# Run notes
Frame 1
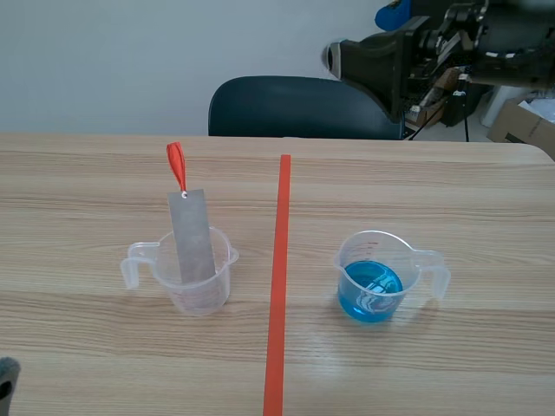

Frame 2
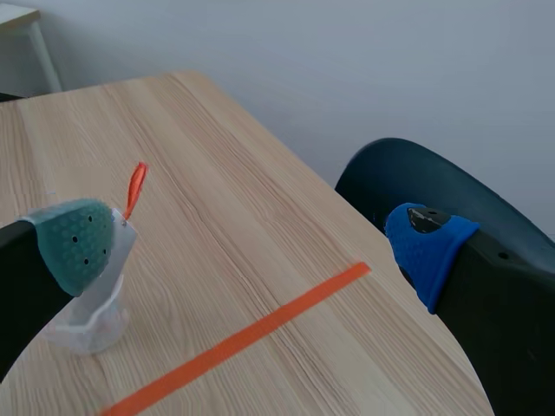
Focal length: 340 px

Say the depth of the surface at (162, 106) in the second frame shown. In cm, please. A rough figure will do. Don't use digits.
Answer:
seventy-one centimetres
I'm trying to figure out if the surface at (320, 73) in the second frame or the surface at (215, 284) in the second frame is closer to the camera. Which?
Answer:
the surface at (215, 284) in the second frame
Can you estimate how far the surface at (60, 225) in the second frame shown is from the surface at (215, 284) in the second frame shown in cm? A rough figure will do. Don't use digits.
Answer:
thirty-five centimetres
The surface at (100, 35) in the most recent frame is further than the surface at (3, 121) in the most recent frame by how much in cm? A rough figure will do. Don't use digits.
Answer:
thirty-nine centimetres
